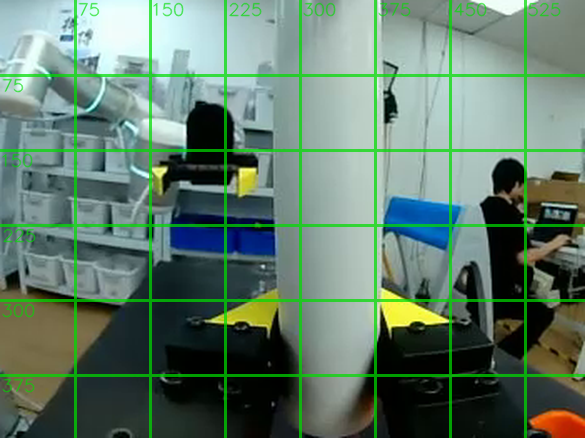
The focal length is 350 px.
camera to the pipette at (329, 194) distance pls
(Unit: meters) ~0.07 meters
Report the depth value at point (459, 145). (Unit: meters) ~2.95 meters
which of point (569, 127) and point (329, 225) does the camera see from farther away point (569, 127)
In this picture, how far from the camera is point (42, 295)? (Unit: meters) ~2.13 meters
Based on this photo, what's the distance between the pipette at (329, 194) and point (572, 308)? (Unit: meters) ~3.52 meters
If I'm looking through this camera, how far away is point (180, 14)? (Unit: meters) ~2.47 meters
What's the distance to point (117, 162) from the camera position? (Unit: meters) ~2.13 meters
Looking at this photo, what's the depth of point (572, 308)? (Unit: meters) ~2.39 meters
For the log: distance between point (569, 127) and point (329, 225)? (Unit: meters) ~4.63 meters
